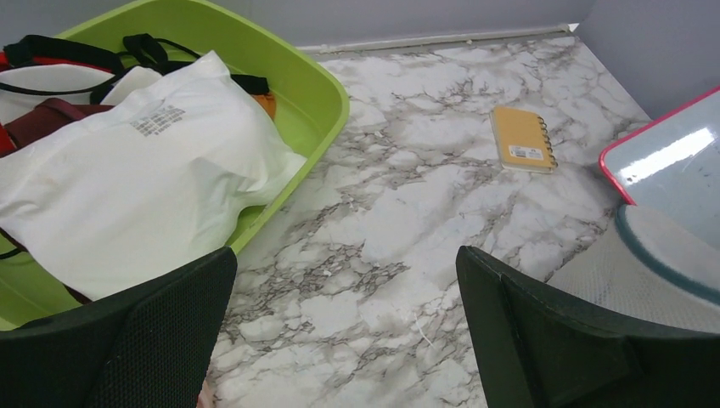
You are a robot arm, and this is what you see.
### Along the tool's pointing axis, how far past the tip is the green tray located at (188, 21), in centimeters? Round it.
37 centimeters

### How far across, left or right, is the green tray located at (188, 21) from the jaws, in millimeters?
left 198 millimeters

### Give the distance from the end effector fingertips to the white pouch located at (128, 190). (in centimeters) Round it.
23 centimeters

